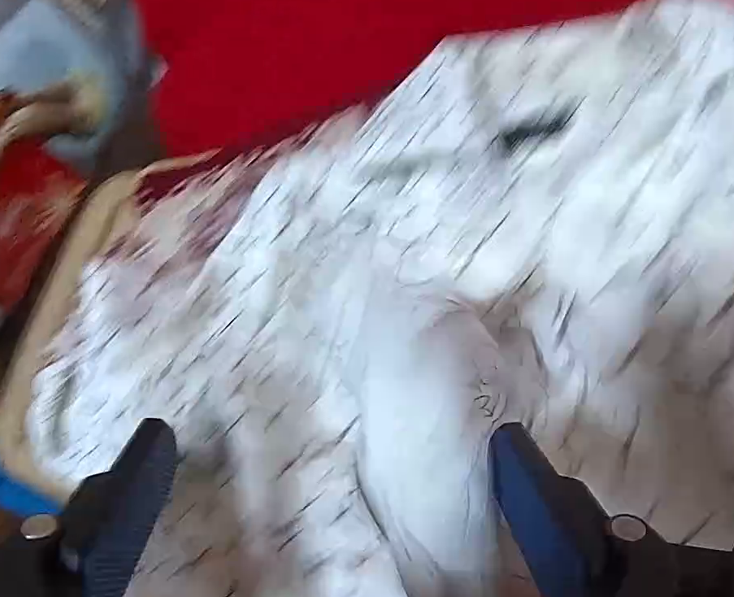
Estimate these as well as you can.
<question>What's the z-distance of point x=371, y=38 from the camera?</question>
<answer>roughly 47.8cm</answer>
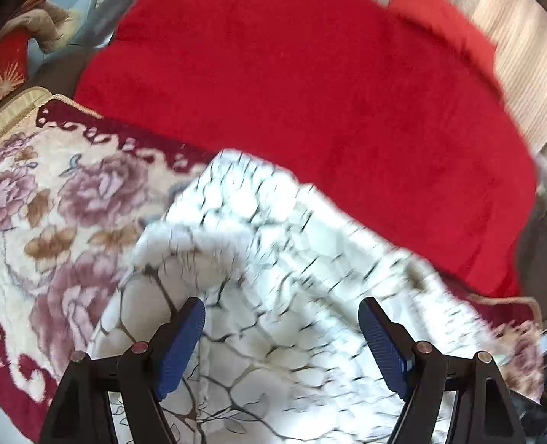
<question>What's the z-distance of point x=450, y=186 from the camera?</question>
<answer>roughly 39.0cm</answer>
